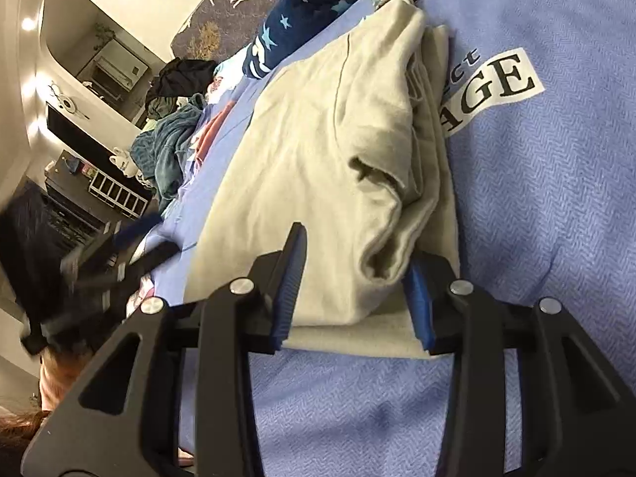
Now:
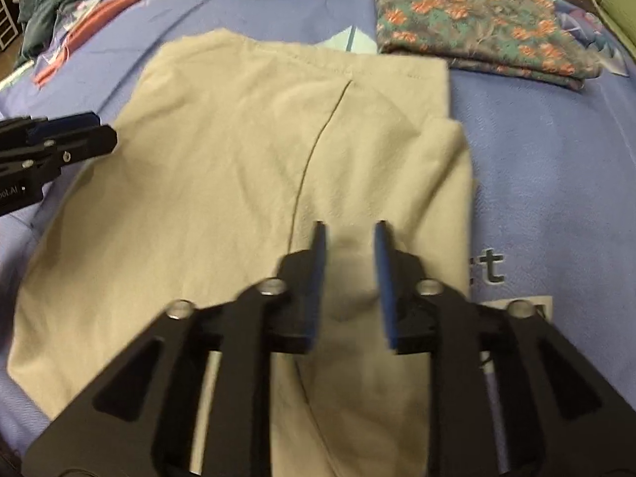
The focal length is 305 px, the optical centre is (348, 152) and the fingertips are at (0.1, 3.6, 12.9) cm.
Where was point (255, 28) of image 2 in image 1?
[305, 55]
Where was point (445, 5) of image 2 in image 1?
out of view
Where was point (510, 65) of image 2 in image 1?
out of view
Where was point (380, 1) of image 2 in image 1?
out of view
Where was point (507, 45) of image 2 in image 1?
out of view
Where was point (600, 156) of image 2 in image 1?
out of view
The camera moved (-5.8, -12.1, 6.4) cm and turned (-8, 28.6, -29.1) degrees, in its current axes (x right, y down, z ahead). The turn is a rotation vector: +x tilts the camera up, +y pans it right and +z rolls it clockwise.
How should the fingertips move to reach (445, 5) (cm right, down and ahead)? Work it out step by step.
Match in image 1: out of view, so can't triangulate
Depth ≈ 25.8 cm
Right of the camera ≈ 9.4 cm
Down from the camera ≈ -14.1 cm
From the fingertips = (right, down, depth) - fingertips = (9.4, -14.1, 25.8) - (0.1, 3.6, 12.9) = (9.3, -17.7, 12.9) cm
Would closing now pinch that exact spot? no
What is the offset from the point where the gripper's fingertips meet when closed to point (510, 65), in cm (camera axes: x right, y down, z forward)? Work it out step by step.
Match in image 1: out of view, so can't triangulate
Depth ≈ 22.6 cm
Right of the camera ≈ 13.9 cm
Down from the camera ≈ -7.4 cm
From the fingertips = (right, down, depth) - fingertips = (13.9, -7.4, 22.6) - (0.1, 3.6, 12.9) = (13.8, -11.0, 9.7) cm
Would closing now pinch that exact spot? no
